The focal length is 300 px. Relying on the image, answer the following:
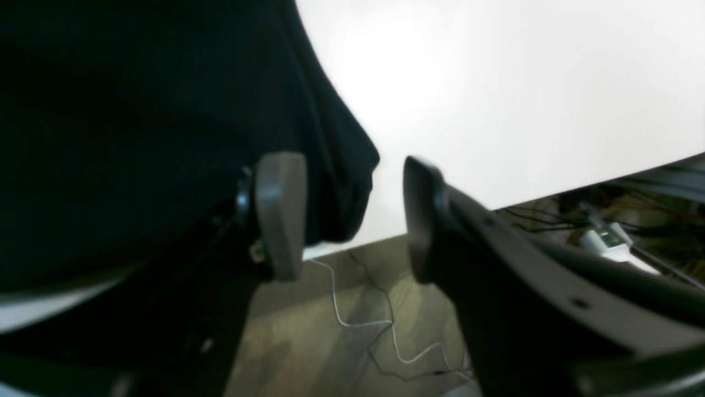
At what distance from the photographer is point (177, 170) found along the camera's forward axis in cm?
13.1

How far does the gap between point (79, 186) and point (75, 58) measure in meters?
0.048

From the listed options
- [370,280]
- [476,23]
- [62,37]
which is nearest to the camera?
[62,37]

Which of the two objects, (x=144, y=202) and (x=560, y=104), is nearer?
(x=144, y=202)

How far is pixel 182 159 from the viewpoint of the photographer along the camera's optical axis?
13.1cm

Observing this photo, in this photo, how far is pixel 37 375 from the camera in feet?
0.134

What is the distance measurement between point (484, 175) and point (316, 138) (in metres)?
0.115

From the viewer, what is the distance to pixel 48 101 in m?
0.109

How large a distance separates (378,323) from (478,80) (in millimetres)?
1083

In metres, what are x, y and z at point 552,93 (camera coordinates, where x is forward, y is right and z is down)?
(0.206, 0.137, -0.072)

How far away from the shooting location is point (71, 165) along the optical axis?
116 mm

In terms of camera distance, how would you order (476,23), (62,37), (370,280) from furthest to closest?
(370,280)
(476,23)
(62,37)

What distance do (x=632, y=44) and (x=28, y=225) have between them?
381mm

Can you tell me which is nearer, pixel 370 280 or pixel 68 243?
pixel 68 243

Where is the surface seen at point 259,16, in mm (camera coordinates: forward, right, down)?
(128, -40, -78)

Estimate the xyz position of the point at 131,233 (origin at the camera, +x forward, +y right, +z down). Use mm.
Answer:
(128, -94, 15)

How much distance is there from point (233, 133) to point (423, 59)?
0.349 ft

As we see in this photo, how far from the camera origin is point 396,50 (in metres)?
0.156

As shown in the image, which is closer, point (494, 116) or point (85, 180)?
point (85, 180)

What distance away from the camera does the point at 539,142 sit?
0.211m

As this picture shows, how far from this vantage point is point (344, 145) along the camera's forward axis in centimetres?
15.5

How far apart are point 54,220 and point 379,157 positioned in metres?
0.143

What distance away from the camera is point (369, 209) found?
16.9 centimetres
